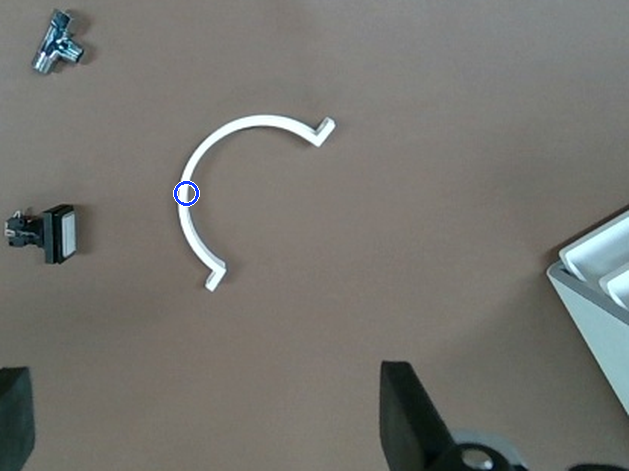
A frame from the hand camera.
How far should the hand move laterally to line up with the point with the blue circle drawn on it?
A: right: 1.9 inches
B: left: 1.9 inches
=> B
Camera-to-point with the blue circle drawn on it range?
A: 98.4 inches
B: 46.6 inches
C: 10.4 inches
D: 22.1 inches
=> D
